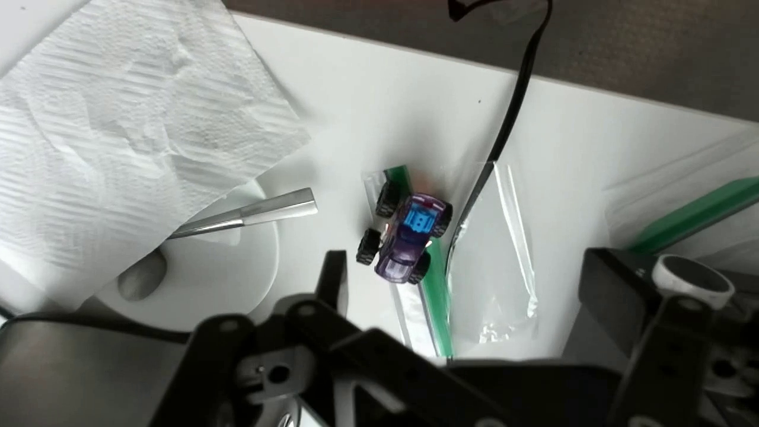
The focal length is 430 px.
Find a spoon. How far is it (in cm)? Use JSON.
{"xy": [261, 212], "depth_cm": 31.9}
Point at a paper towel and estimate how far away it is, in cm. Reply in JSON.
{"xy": [130, 107], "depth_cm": 30.2}
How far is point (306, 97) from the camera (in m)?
0.304
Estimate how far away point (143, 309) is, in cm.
35.7
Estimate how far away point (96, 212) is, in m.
0.321
